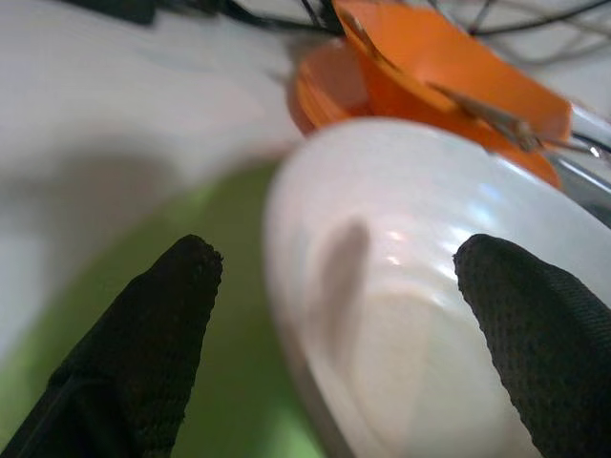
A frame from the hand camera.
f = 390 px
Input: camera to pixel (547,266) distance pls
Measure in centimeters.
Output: 7.7 centimetres.
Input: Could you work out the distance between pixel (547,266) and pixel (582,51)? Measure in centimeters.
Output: 43.8 centimetres.
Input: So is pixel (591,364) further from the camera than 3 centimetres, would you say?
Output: Yep.
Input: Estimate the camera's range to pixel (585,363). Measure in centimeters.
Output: 6.1 centimetres.
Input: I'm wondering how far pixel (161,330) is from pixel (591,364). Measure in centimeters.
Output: 7.0 centimetres.
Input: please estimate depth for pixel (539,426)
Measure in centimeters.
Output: 6.8 centimetres.
